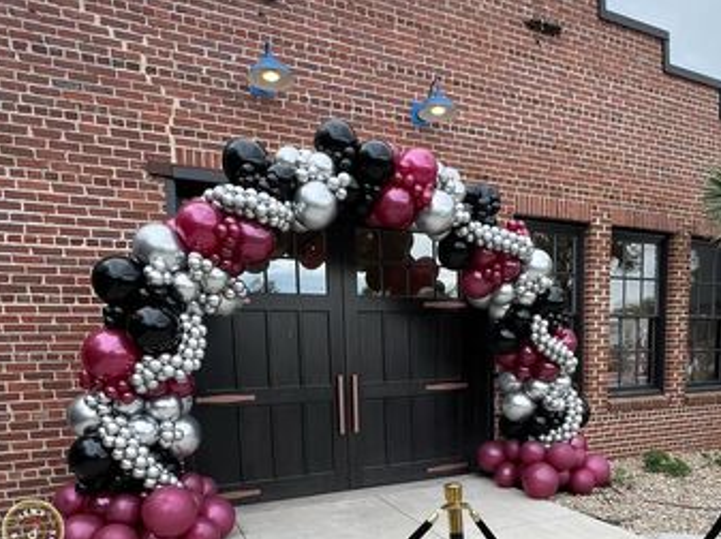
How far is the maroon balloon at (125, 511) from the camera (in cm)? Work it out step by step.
Endpoints: (106, 510), (140, 509)
Real size ≈ 21.9 cm
Apparent size = √((140 - 106)² + (510 - 509)²) = 34 px
Focal length ≈ 560 px
Distance = focal length × real size / apparent size = 560 × 21.9 / 34 = 360.7 cm
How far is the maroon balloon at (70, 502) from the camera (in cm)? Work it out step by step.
Endpoints: (59, 487), (78, 513)
Real size ≈ 21.9 cm
Apparent size = √((78 - 59)² + (513 - 487)²) = 32 px
Distance = focal length × real size / apparent size = 560 × 21.9 / 32 = 383.2 cm
